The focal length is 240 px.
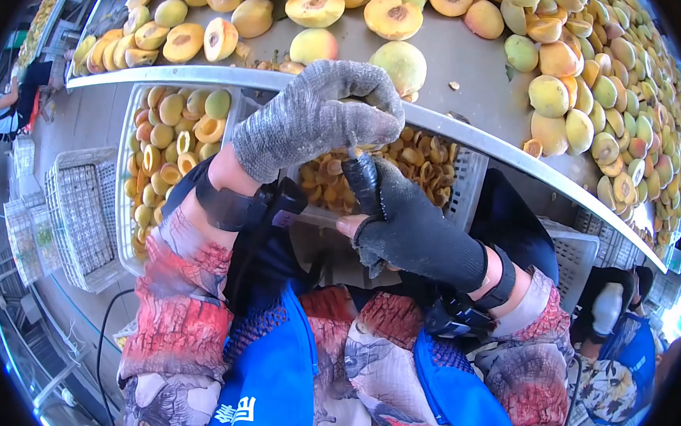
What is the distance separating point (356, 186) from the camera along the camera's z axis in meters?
0.185

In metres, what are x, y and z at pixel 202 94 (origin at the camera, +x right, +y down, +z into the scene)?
(-0.272, -0.231, 0.379)

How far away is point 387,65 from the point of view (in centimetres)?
21.4

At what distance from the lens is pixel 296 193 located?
219mm

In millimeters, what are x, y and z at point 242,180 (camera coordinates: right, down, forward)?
(-69, -23, 162)

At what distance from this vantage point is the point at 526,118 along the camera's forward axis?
24.0 cm

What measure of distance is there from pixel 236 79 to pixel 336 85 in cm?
14.1

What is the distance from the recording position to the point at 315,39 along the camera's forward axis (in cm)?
21.4

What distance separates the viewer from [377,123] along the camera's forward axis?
135 mm

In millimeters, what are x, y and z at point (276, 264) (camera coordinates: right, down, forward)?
(-87, 71, 320)

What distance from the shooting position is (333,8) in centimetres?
19.3

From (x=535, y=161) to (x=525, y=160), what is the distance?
16 millimetres

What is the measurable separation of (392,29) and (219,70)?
0.191 m

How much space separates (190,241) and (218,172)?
0.065 m

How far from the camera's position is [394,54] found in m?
0.206

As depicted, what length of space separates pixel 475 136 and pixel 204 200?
25.3 cm

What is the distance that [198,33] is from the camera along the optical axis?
21.7 centimetres

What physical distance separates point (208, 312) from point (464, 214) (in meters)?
0.434
